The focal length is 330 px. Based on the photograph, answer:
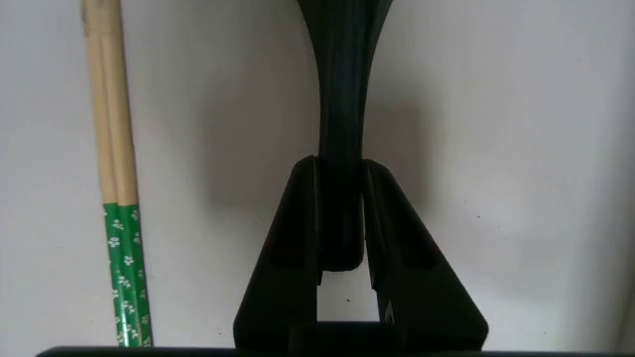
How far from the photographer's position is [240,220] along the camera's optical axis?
156 mm

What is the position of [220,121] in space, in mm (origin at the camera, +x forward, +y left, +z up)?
(150, 44, 26)

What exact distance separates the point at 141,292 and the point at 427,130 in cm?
15.5

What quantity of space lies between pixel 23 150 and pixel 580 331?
0.916ft

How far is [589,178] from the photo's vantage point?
0.141 m

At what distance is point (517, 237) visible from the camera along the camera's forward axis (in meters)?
0.149

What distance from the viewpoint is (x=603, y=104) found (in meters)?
0.135

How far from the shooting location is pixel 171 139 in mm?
151

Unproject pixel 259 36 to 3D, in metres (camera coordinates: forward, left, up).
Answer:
(0.143, 0.025, 0.063)

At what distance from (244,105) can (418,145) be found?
0.080 metres

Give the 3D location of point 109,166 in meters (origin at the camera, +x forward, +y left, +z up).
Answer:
(0.150, 0.096, 0.005)

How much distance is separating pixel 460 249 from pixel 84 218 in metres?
0.180

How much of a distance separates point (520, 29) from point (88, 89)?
192mm

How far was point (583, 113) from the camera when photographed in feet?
0.451

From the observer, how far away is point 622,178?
0.139m

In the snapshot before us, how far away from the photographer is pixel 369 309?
0.141 meters

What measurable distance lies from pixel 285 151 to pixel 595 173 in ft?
0.452

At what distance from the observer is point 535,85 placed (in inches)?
5.43
